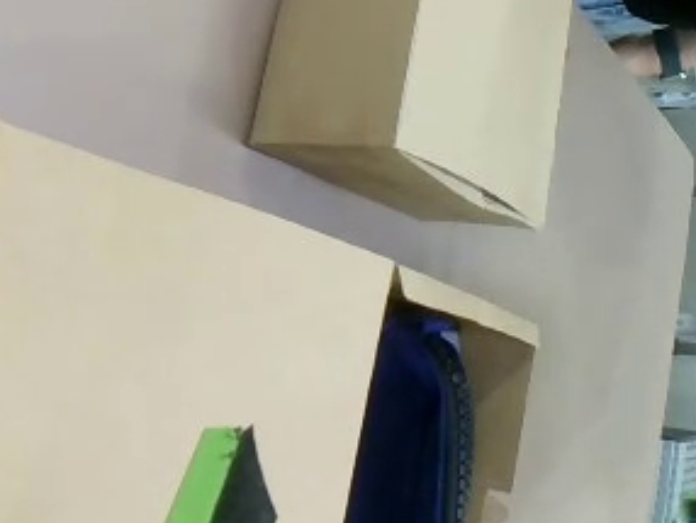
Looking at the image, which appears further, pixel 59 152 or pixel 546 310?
pixel 546 310

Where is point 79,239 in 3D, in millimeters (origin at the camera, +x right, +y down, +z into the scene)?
(-89, -6, 282)

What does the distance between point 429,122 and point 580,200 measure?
0.451 m

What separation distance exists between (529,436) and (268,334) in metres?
0.477

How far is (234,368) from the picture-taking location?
329 millimetres

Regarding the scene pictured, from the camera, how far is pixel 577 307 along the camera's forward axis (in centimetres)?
82.4

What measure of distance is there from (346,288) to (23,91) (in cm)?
15.3

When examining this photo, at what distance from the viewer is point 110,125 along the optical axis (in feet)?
1.182

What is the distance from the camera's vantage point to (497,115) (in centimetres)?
45.4

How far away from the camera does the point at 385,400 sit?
17.88 inches

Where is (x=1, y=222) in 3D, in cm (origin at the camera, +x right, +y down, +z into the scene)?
(-10.9, -1.1, 26.2)

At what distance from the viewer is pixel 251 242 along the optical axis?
0.332 m

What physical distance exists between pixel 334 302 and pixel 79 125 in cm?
12.7

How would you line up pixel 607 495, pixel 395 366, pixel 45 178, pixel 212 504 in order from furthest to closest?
pixel 607 495
pixel 395 366
pixel 45 178
pixel 212 504

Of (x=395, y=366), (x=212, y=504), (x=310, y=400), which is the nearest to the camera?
(x=212, y=504)

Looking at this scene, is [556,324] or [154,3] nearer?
[154,3]

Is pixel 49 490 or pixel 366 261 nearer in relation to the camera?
pixel 49 490

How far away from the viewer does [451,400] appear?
17.70 inches

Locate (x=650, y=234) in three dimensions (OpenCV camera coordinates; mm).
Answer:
(360, -30, 1011)

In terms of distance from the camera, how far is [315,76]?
1.325 feet

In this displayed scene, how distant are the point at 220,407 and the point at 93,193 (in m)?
0.093

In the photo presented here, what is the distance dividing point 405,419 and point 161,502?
0.581ft

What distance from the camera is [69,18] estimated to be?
334 millimetres
